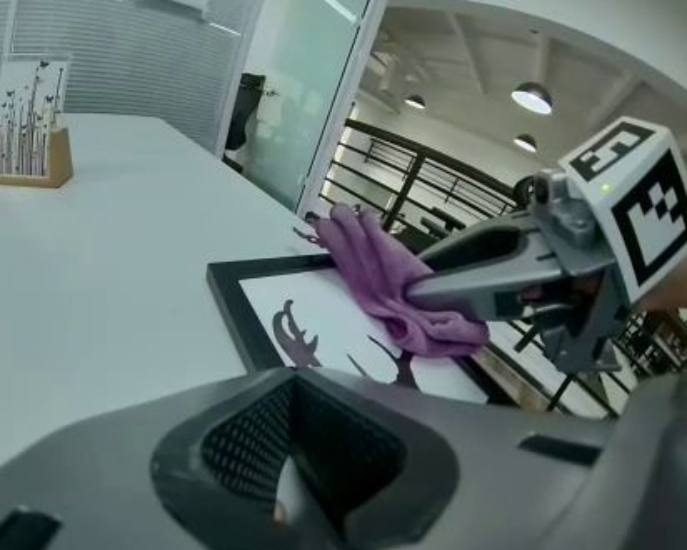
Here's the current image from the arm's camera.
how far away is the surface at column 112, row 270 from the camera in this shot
12 cm
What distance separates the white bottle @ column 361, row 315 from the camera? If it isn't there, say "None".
None
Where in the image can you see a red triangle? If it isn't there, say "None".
None
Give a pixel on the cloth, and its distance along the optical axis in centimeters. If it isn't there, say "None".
column 382, row 275, 19 cm
